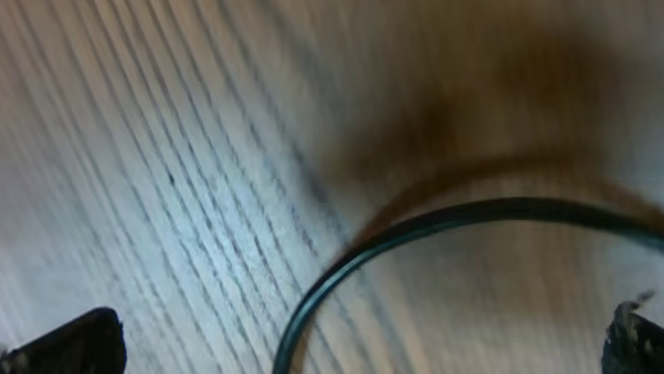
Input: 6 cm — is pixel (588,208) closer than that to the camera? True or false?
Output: false
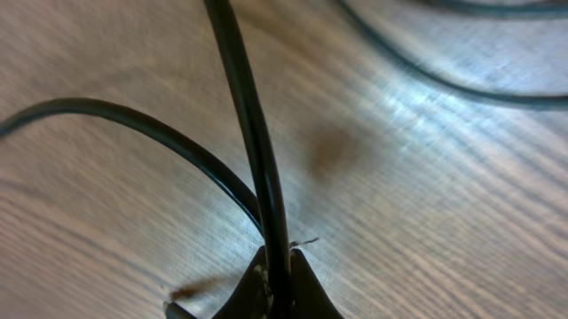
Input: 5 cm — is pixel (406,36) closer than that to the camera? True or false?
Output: false
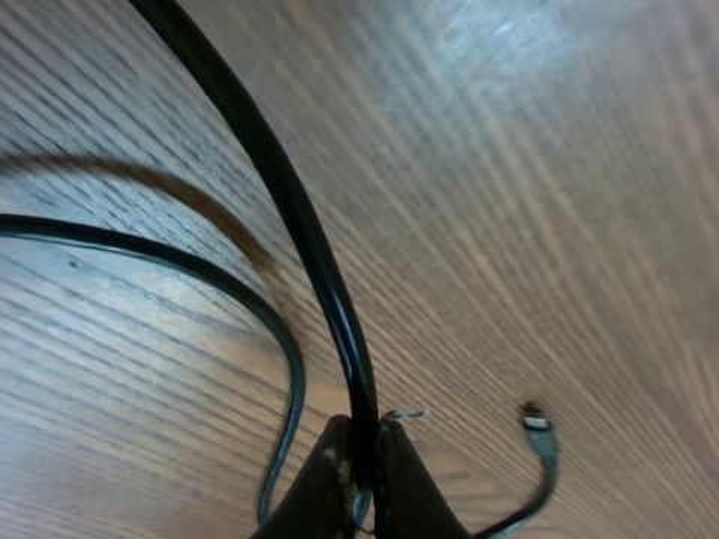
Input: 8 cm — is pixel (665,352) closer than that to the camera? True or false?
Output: false
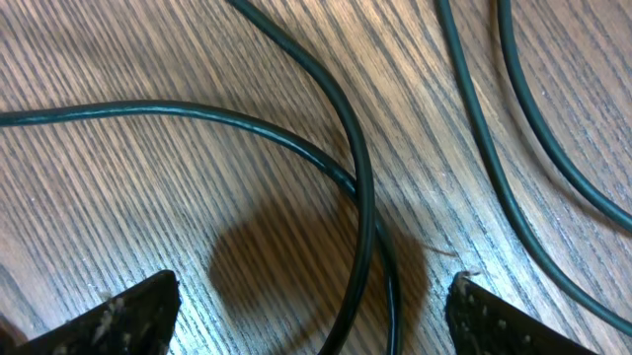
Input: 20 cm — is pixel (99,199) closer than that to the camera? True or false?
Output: true
